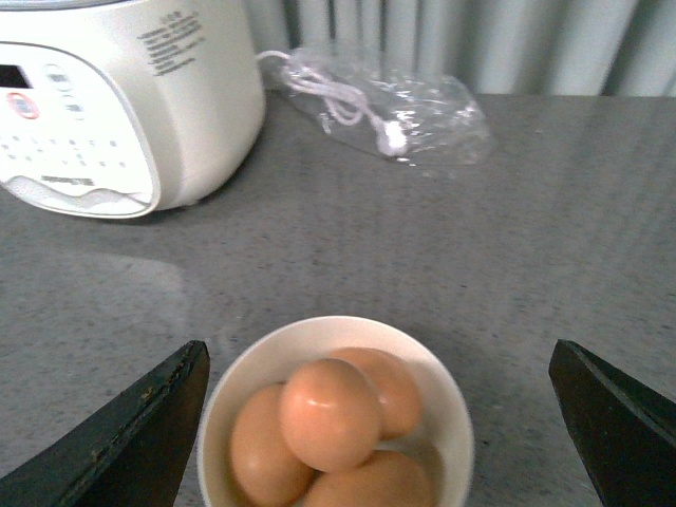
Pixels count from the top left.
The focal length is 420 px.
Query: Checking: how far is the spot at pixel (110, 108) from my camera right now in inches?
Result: 10
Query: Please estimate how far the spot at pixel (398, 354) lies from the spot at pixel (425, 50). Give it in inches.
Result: 16
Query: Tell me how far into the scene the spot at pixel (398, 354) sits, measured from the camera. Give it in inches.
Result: 8
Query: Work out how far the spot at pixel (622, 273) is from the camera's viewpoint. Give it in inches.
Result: 12
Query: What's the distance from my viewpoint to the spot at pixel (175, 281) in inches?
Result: 12
